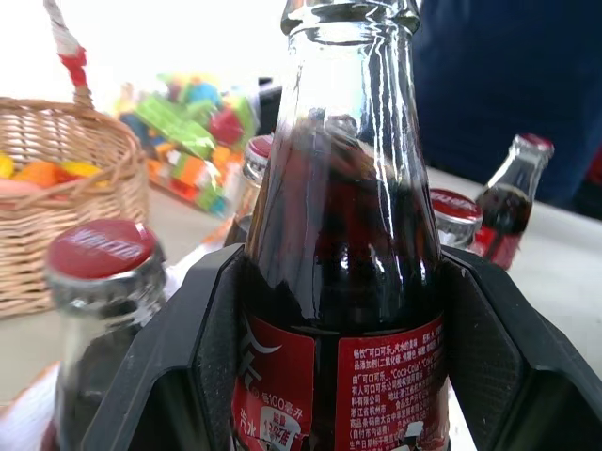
### Need to know how much deeper the point at (8, 319) is than the point at (271, 306). A rough figure will do. Tell me briefly.
20 cm behind.

### Need to know how much deeper the point at (243, 92) is than the point at (451, 348). A rough figure will do. Tell me briefly.
41 cm behind.

### Need to know how much deeper the point at (28, 225) is than the point at (199, 298). A rough figure will do. Tell me briefly.
18 cm behind.

### Tell me the distance from the viewpoint to the point at (80, 286). A rough figure will do. Tell me briefly.
Roughly 9 cm.

### Now find how far the point at (243, 92) is from the point at (199, 298). A rough figure will do. Tell me briefly.
Around 47 cm.

### Give the 3D distance separating the point at (28, 225) and the point at (8, 319). A rough figure will do. Answer in a sentence.
It's about 9 cm.

